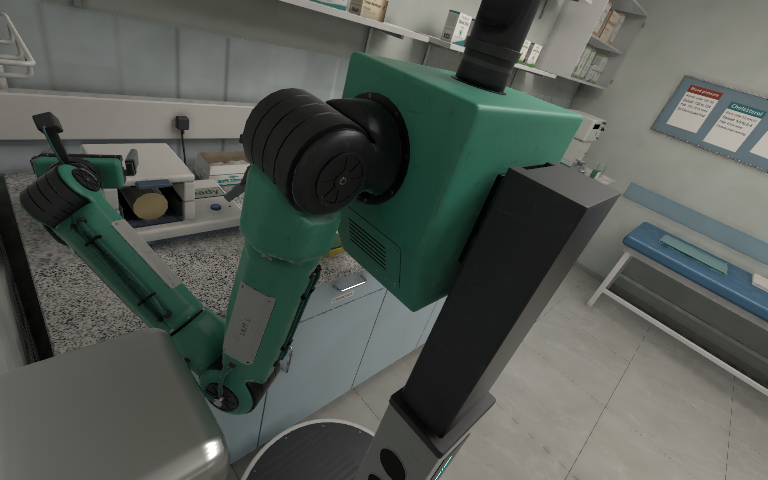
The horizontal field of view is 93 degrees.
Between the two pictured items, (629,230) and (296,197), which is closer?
(296,197)

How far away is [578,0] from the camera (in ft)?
6.954

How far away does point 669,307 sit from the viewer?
10.262 feet

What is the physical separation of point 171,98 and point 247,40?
312 mm

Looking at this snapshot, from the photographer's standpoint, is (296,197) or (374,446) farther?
(374,446)

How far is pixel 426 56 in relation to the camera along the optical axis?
1796mm

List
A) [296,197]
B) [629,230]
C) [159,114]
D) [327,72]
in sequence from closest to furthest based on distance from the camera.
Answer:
[296,197] → [159,114] → [327,72] → [629,230]

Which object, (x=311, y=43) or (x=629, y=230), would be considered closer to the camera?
(x=311, y=43)

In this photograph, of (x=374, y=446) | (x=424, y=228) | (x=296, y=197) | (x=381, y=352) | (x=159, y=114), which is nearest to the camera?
(x=296, y=197)

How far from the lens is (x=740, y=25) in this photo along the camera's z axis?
99.38 inches

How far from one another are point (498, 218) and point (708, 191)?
3339mm

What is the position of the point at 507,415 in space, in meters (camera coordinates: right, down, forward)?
(0.637, 0.905, 1.894)

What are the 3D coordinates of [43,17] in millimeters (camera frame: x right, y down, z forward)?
(-818, -534, 881)

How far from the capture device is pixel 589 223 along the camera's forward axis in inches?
17.23

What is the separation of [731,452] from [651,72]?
105.16 inches

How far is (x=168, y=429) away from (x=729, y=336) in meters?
3.868

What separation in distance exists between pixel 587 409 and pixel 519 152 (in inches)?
85.28

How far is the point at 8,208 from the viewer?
103.8 cm

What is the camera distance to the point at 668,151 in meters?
2.928

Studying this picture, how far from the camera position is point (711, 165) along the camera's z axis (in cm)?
276.7

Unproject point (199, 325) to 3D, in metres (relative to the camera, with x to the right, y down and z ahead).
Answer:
(-0.281, 0.130, 0.558)

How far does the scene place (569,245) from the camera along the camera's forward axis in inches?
16.84

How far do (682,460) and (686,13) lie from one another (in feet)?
9.861
